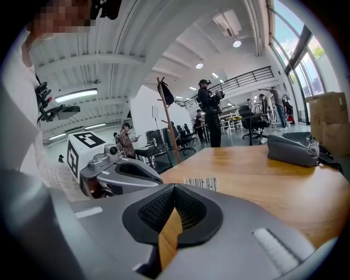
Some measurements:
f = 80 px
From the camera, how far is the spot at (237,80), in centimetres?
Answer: 365.7 cm
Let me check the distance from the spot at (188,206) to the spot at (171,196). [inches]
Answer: 1.1 in
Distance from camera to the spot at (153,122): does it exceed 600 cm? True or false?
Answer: false
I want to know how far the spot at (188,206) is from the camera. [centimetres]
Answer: 7.2 cm
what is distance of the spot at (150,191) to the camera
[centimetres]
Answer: 7.8 cm
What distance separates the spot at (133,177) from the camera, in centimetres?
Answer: 11.5 cm
